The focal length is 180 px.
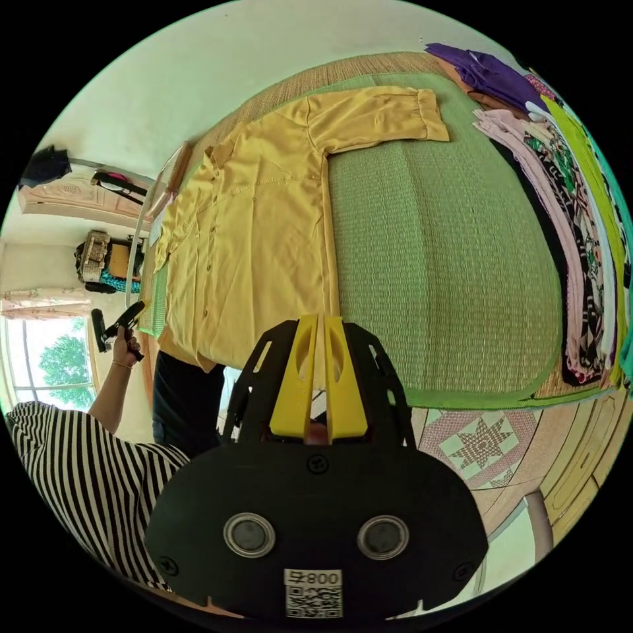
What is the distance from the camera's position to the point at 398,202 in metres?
0.267

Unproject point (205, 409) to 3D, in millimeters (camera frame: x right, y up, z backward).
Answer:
(-434, -338, -580)

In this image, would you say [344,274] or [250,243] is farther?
[250,243]

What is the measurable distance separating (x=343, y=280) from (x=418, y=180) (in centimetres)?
24.0

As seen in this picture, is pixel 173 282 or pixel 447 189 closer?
pixel 447 189

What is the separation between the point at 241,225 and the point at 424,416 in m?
1.196

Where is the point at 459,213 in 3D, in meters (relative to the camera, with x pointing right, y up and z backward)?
(0.234, 0.178, -0.222)

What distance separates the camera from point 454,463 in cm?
72.9

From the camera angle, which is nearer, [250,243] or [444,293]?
[444,293]

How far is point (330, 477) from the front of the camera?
4.1 centimetres

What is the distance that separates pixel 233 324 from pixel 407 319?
0.392 m

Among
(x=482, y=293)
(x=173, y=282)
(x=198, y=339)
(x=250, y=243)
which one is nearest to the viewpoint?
(x=482, y=293)

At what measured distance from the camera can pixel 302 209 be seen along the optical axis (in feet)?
1.136

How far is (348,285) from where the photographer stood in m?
0.309

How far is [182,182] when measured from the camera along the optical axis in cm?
72.3

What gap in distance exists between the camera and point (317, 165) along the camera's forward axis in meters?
0.326

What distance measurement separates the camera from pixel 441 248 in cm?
23.9

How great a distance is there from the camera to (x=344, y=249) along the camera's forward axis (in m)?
0.315

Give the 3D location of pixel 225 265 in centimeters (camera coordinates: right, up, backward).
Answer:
(-26.4, 15.8, -47.2)

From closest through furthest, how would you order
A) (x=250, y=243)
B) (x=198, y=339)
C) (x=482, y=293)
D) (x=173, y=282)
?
(x=482, y=293) < (x=250, y=243) < (x=198, y=339) < (x=173, y=282)

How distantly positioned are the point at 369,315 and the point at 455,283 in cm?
14.7

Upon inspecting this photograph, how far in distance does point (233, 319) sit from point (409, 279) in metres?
0.403

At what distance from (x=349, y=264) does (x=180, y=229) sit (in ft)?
2.653
